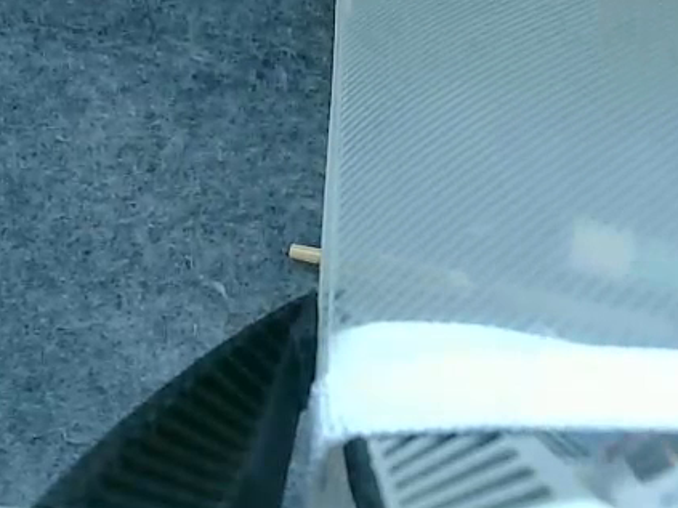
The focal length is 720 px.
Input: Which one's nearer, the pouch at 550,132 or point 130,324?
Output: pouch at 550,132
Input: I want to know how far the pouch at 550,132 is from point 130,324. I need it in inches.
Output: 6.3
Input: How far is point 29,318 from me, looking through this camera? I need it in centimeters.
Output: 26.4
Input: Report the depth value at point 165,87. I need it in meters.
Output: 0.251
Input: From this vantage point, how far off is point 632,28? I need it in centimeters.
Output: 22.7
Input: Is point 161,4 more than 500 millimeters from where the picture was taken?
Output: No.
